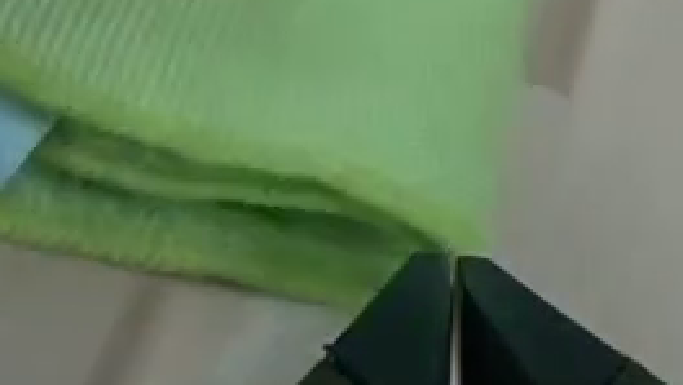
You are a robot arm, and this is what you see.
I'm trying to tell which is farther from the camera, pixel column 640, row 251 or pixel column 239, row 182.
Pixel column 640, row 251.
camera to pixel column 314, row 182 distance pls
0.119 m.
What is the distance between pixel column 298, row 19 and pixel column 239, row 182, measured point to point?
0.032 m.
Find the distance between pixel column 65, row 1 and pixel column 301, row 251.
0.051 m.
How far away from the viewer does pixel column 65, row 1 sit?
0.123 m.
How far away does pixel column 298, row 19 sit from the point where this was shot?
0.136 m.
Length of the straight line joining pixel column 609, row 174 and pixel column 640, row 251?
0.016 m.
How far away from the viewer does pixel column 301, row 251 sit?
0.132 m.
